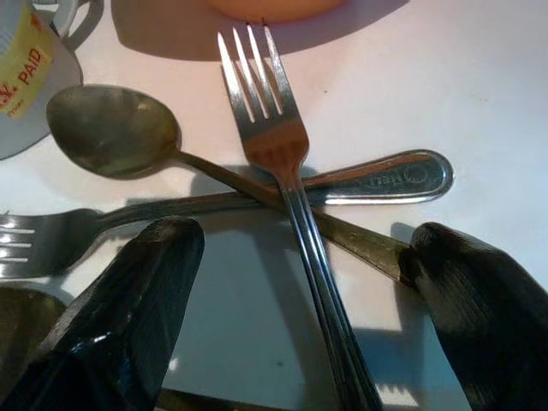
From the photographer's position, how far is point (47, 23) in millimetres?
143

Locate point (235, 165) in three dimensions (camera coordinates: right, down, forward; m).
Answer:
(-0.017, -0.015, 0.135)

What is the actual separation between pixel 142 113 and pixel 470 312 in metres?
0.132

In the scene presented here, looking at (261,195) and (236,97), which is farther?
(236,97)

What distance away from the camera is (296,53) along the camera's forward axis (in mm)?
157

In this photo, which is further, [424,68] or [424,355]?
[424,68]

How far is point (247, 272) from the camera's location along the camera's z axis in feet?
0.380

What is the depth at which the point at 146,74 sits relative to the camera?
0.166 metres

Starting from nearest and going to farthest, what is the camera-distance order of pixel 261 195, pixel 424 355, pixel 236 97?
1. pixel 424 355
2. pixel 261 195
3. pixel 236 97

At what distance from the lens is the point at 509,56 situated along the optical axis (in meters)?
0.142

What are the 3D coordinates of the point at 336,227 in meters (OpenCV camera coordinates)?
(0.019, 0.007, 0.113)

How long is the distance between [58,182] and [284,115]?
0.314 ft

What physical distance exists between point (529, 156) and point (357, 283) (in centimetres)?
7.6

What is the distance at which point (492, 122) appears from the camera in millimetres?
129

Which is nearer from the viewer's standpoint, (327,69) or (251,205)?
(251,205)

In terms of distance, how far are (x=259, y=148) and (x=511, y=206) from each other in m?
0.088

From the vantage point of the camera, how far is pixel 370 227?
0.117 meters

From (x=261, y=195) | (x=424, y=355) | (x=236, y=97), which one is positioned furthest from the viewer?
(x=236, y=97)

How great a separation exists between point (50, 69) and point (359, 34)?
5.21 inches

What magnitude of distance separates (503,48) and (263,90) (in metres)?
0.101

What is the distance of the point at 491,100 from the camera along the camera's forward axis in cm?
13.4

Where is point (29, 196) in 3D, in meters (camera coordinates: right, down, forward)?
(-0.101, -0.003, 0.140)

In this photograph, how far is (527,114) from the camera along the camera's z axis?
0.129 meters
